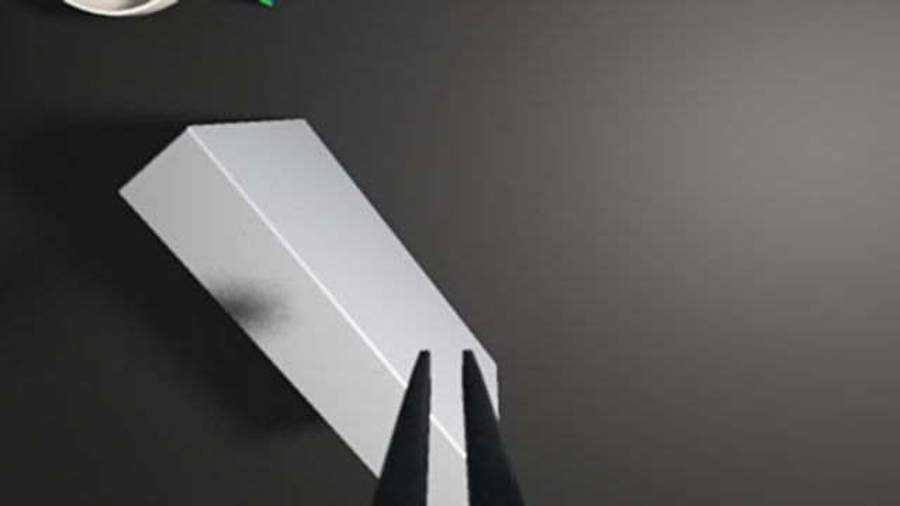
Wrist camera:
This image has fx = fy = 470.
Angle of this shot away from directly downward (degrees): 18°
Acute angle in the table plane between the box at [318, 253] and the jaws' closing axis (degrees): 54°
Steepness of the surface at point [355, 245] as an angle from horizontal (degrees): 90°
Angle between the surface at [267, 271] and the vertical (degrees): 90°
